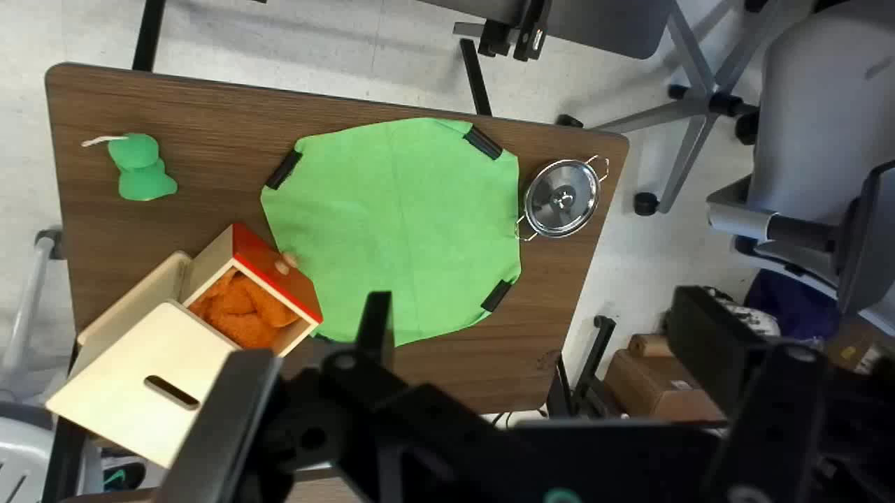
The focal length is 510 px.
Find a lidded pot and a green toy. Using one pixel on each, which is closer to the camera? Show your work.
Lidded pot: pixel (561, 198), depth ≈ 66.1 cm
Green toy: pixel (140, 168), depth ≈ 48.6 cm
Depths: 48.6 < 66.1
Answer: green toy
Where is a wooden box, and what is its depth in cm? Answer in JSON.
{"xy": [154, 363], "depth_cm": 48.0}
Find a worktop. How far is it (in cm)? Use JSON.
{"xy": [224, 105], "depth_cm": 50.3}
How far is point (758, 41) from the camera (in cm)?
132.0
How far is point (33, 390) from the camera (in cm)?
115.3
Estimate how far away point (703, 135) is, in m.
1.42
